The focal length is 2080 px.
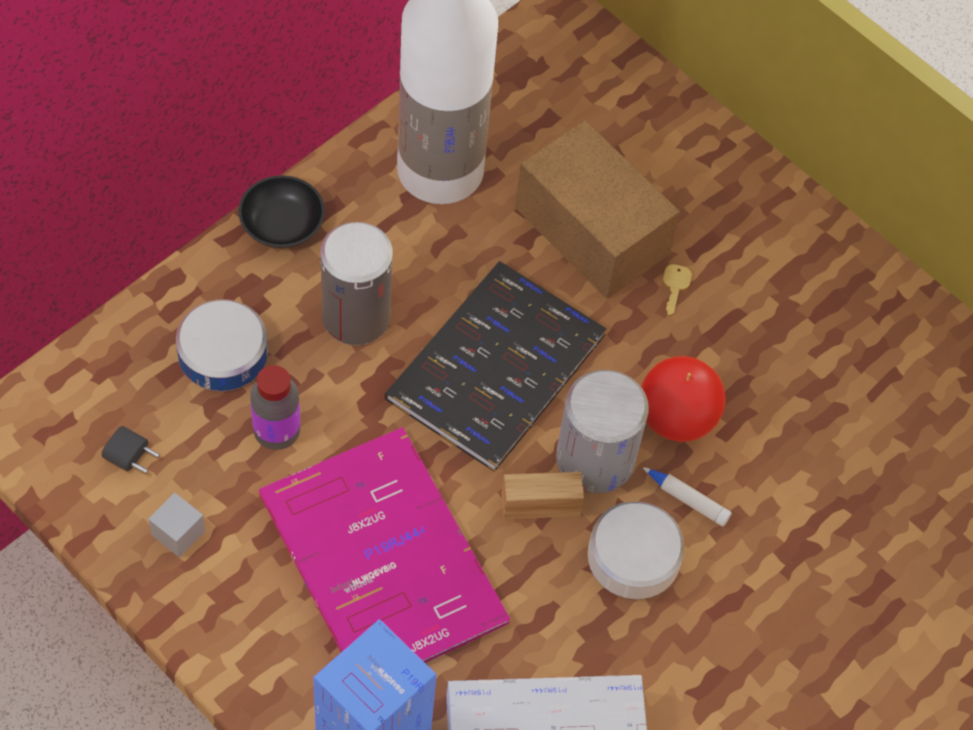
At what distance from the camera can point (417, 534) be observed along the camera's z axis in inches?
74.56

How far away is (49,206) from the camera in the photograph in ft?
7.369

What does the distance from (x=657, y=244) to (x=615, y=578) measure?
1.166 ft

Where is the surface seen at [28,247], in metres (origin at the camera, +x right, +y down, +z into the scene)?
(-0.499, -0.128, 2.273)

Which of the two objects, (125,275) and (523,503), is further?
(125,275)

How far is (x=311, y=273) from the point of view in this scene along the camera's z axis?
80.25 inches

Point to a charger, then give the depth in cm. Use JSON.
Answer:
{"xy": [126, 449], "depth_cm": 191.0}

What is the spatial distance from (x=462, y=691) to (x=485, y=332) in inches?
14.73

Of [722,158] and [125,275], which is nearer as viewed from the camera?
[722,158]

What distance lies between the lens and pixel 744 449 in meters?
1.969

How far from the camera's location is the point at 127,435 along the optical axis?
6.292ft

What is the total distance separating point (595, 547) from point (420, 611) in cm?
16.7

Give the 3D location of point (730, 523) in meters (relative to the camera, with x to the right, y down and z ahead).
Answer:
(0.226, 0.147, 1.929)

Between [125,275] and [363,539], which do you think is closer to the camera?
[363,539]

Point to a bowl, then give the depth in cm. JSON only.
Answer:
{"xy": [281, 211], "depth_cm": 206.8}

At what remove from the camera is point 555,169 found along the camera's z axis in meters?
2.021

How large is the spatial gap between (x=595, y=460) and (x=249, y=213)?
0.445m

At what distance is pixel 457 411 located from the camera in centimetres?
195.6

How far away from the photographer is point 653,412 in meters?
1.925
